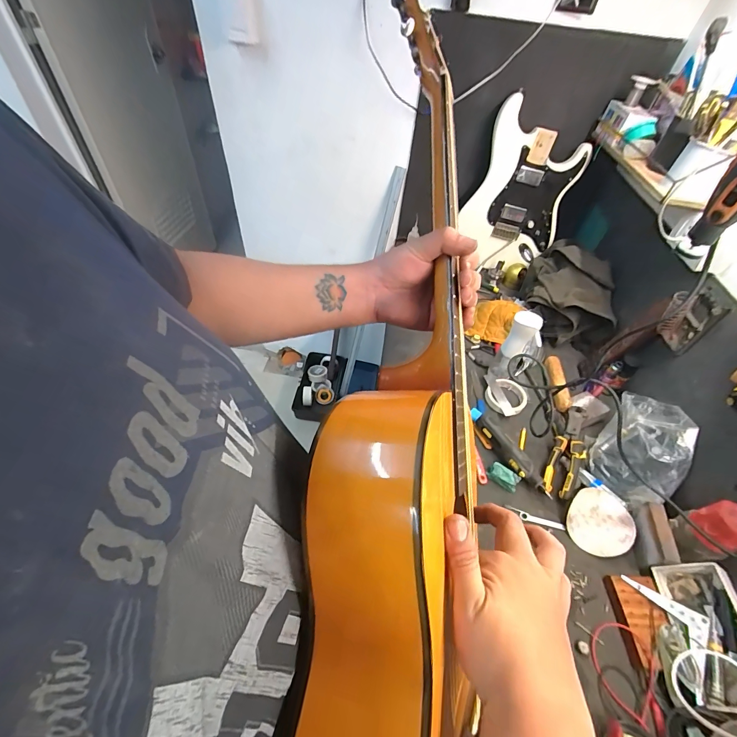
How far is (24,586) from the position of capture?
12.5 cm

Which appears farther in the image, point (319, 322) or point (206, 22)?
point (206, 22)

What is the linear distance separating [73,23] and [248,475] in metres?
1.703

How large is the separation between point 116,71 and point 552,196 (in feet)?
5.116

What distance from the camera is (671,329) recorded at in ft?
2.306

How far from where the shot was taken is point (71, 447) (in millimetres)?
150

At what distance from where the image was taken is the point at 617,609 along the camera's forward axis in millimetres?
566

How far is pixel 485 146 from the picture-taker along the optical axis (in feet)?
3.292

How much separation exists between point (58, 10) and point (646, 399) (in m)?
1.991

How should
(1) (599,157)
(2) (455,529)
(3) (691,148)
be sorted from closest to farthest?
(2) (455,529) → (3) (691,148) → (1) (599,157)

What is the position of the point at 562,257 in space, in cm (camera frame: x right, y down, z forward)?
(52.7, -30.2, 94.7)

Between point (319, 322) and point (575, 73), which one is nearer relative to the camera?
point (319, 322)

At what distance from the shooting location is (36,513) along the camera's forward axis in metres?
0.134

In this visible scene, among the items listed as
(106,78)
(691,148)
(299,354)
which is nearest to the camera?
(691,148)

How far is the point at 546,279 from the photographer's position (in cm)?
94.9

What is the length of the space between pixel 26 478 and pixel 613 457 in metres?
0.878

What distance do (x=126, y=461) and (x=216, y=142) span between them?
8.270 feet

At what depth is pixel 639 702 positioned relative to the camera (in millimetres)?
511

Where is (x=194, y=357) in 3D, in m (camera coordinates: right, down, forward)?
(-0.114, -0.007, 0.229)

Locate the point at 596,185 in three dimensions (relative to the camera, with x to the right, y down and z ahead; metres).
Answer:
(0.608, -0.488, 0.930)

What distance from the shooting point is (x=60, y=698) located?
0.123 m

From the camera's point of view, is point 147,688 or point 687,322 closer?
point 147,688

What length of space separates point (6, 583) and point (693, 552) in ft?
2.693
